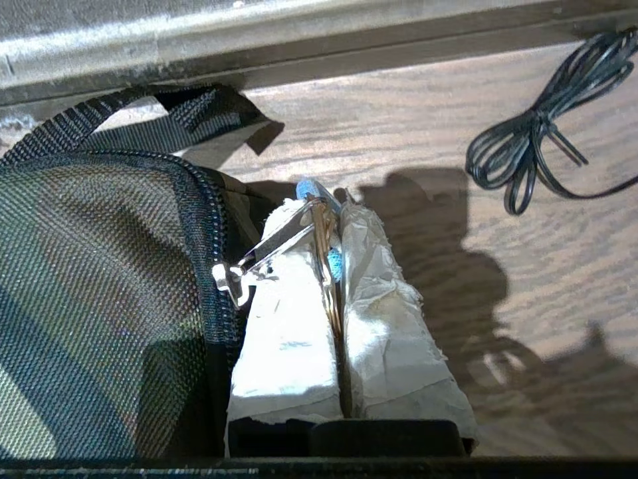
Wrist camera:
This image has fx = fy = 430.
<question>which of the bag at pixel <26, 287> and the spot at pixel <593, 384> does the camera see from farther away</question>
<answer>The spot at pixel <593, 384></answer>
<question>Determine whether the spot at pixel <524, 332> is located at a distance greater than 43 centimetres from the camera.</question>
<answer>Nope</answer>
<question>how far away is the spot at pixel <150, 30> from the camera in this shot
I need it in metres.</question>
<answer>Around 0.209 metres</answer>
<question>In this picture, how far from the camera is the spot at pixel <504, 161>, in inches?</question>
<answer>Around 10.8 inches</answer>
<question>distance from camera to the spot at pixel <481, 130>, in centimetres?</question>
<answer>Around 27.7 centimetres</answer>
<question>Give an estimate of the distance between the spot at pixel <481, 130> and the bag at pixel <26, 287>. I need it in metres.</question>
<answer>Around 0.258 metres</answer>
